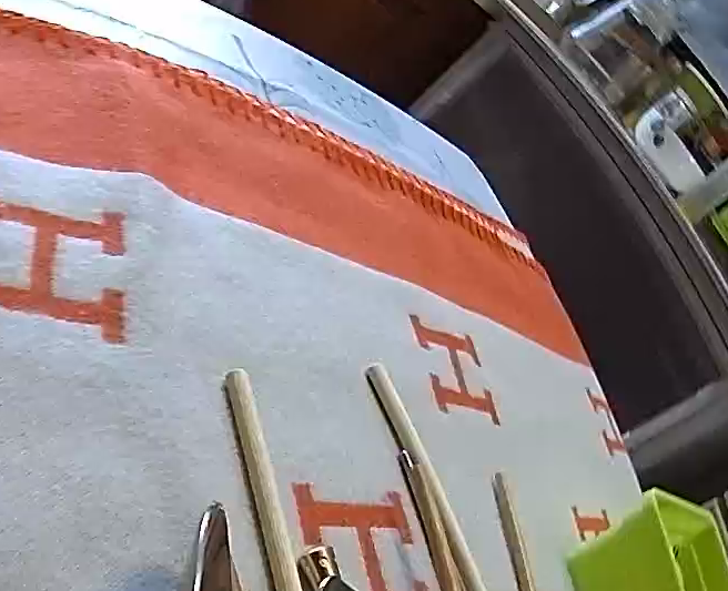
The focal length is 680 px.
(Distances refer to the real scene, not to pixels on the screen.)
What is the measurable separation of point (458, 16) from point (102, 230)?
2.925 ft

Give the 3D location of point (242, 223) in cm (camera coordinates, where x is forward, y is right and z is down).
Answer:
(22.8, -4.0, -2.5)

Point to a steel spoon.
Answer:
(214,561)

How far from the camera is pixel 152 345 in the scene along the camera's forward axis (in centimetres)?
16.3

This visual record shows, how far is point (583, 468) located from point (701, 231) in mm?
711

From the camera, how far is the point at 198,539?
0.133 metres

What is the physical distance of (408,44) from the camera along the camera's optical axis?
3.178 ft

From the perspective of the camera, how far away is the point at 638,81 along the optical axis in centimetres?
99.5

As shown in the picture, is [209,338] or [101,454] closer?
[101,454]

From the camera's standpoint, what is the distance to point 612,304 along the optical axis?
76.0 centimetres

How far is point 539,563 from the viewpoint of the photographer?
0.244m

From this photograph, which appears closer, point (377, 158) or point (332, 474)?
point (332, 474)

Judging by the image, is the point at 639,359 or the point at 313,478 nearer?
the point at 313,478

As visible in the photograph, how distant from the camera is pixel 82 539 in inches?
4.63

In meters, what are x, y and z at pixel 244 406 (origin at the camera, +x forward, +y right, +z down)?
(0.169, -0.030, 0.028)

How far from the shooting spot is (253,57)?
0.352 metres

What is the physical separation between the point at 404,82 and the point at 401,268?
0.797 m

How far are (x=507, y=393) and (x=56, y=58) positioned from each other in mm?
229
